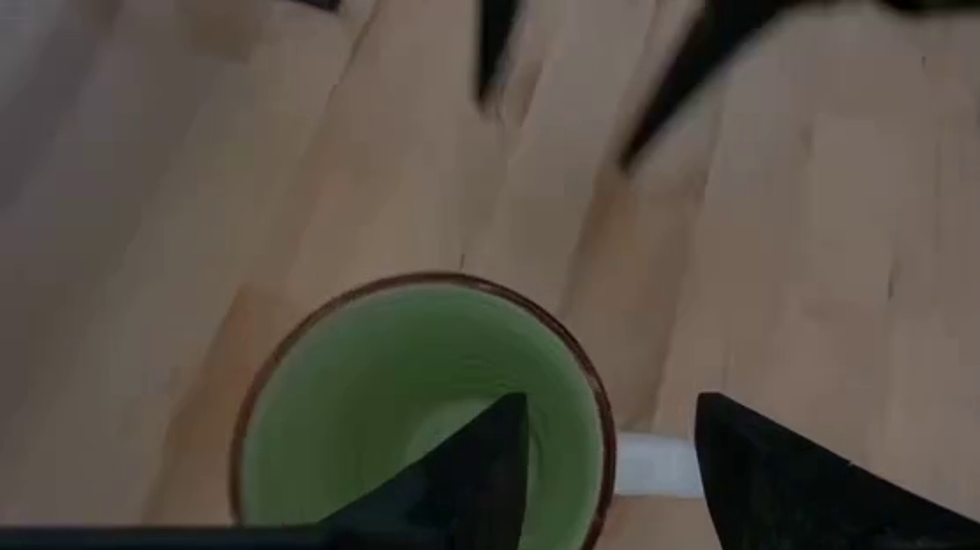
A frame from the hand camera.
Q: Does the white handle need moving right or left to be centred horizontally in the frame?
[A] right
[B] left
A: [B] left
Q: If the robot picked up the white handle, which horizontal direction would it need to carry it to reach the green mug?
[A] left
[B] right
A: [A] left
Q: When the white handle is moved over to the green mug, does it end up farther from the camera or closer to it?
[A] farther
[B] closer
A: [B] closer
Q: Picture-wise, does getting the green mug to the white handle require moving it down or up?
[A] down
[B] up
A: [A] down
